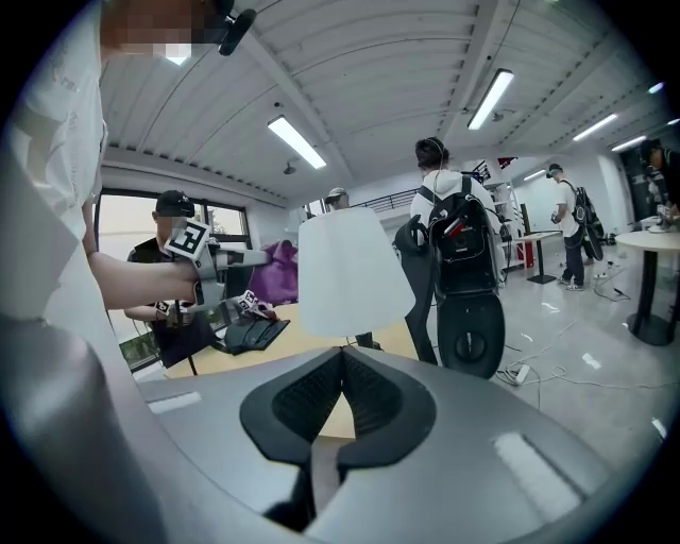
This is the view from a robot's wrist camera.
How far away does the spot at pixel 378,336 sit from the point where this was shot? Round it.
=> about 0.52 m
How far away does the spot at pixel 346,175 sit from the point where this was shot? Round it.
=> about 3.23 m
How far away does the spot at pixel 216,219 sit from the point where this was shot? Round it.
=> about 2.46 m
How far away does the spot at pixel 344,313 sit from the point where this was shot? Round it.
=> about 0.20 m
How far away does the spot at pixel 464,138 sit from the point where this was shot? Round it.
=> about 2.26 m
